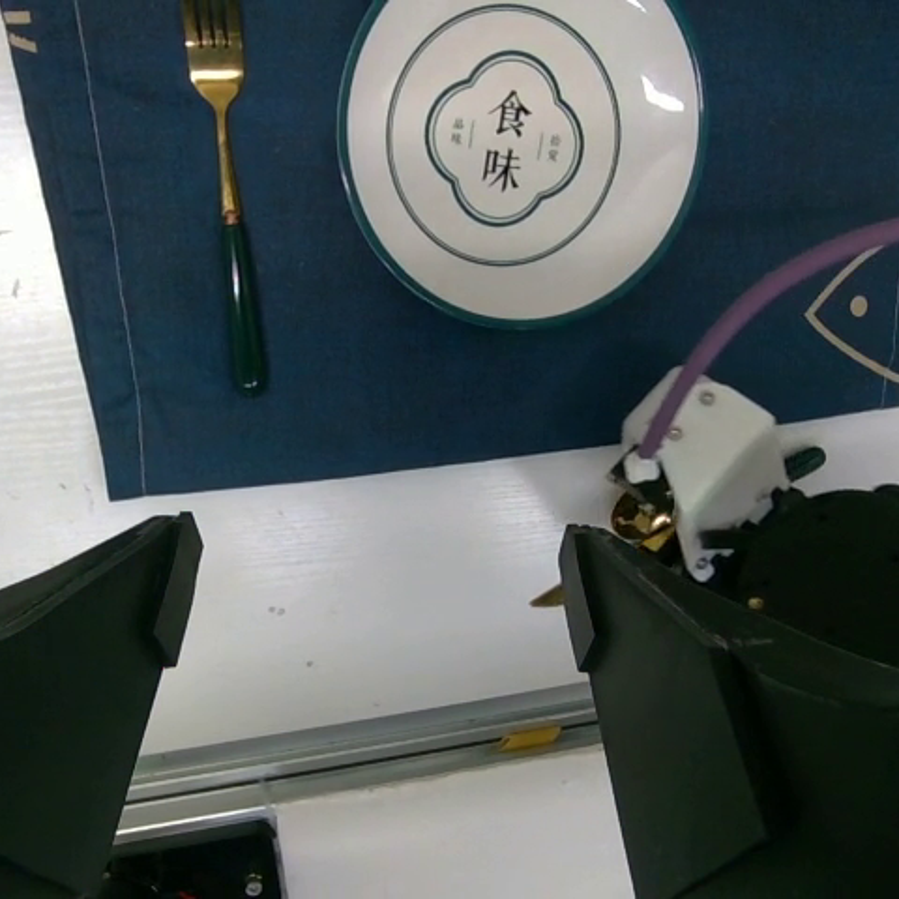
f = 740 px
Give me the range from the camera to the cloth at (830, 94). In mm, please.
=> 377
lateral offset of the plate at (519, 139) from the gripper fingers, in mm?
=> 59 to the right
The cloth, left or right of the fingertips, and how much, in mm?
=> 224 to the right
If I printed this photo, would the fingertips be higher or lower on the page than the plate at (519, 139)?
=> lower
